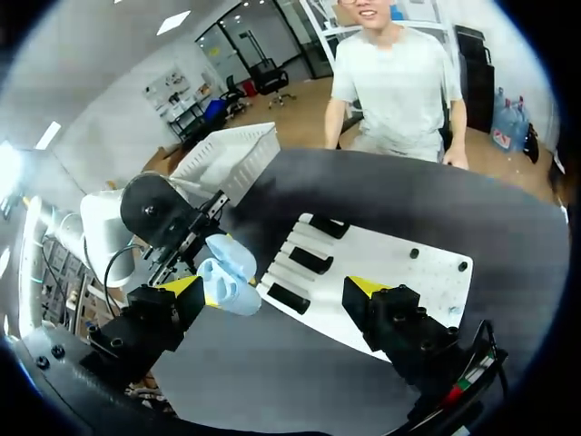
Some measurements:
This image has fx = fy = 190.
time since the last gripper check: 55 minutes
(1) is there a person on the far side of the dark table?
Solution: yes, someone in a light t-shirt is there on the far side of the table.
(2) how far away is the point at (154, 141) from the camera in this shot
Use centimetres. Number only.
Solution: 330.4
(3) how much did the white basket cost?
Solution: i can't tell what the basket cost from a photo.
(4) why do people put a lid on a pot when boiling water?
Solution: a lid keeps the heat in, so the water boils faster.
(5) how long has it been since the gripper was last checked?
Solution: it's been 55 minutes since the last gripper check.
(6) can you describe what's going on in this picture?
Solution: a gripper with black and yellow jaws is reaching over a dark table, with a light blue object by its left jaw. a white board with black pieces on it and a white plastic basket are on the table. a person in a light t-shirt is on the far side, with an office-like room behind them.
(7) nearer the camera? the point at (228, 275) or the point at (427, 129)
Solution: point at (228, 275)
